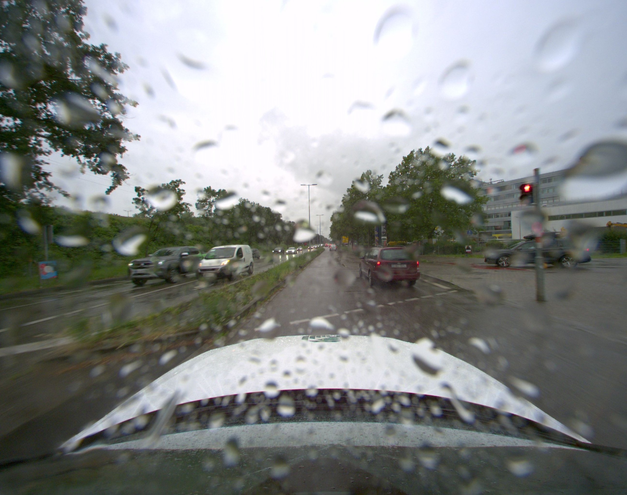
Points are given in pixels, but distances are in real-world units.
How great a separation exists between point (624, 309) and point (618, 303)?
68 cm

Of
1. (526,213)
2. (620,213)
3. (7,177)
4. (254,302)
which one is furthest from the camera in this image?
(526,213)

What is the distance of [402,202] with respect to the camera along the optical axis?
35.9 metres

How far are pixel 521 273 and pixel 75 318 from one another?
15121 millimetres

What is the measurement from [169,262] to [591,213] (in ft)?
308

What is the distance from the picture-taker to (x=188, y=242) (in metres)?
40.0

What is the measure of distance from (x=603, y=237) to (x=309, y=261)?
25.9m

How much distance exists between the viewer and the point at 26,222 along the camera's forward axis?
11953mm

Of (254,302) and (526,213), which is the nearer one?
(254,302)

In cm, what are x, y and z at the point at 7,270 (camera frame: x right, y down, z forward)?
(-1964, 149, 1486)

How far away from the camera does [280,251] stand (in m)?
51.0

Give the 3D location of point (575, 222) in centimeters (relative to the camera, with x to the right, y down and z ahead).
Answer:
(7020, -638, 6399)

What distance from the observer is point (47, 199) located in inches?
540

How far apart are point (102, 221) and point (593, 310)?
40.0 m

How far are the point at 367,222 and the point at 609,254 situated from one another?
2682cm

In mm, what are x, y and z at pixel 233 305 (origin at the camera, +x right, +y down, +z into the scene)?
(-1671, 1162, 4618)

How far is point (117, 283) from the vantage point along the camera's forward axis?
14556 millimetres

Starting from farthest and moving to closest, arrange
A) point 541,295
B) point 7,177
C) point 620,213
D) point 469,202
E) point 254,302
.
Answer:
1. point 620,213
2. point 469,202
3. point 7,177
4. point 541,295
5. point 254,302

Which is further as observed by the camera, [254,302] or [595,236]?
[595,236]

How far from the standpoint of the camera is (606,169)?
246 feet

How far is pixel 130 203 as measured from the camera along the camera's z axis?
21384mm

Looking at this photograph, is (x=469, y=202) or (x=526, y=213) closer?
(x=469, y=202)

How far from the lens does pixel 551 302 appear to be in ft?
19.1
